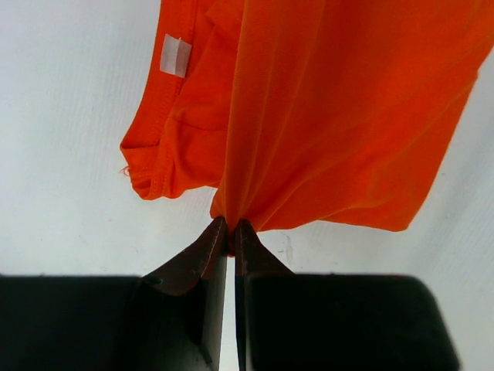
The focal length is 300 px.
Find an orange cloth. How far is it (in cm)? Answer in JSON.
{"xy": [326, 123], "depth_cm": 20.8}
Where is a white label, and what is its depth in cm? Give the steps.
Location: (175, 53)
Opposite edges: (171, 73), (178, 39)
Size in pixels = √((178 − 171)² + (73 − 39)²) = 35 px
True size ≈ 2.5 cm
Distance = focal length × true size / size in pixels = 300 × 2.5 / 35 = 21.4 cm
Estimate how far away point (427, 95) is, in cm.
21.3
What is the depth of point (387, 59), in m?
0.200
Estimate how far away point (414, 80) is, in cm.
20.7
